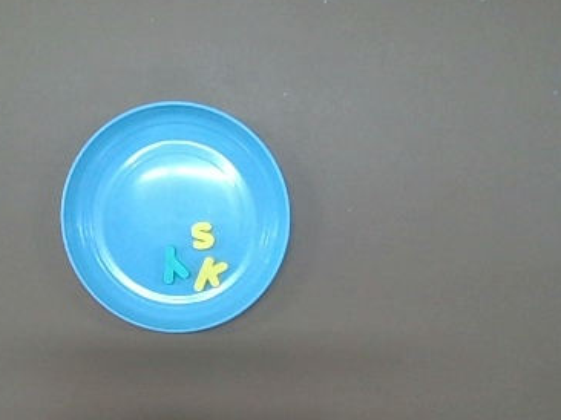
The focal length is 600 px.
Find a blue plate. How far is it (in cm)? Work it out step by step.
Position in the image: (173, 209)
Edges: (175, 101), (175, 331)
Apparent size = 331 − 101 = 230 px
True size ≈ 19.8 cm
Distance from the camera = focal length × true size ÷ apparent size = 600 × 19.8 ÷ 230 = 51.7 cm
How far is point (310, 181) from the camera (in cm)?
52.8
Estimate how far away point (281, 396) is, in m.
0.553
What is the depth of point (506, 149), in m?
0.521
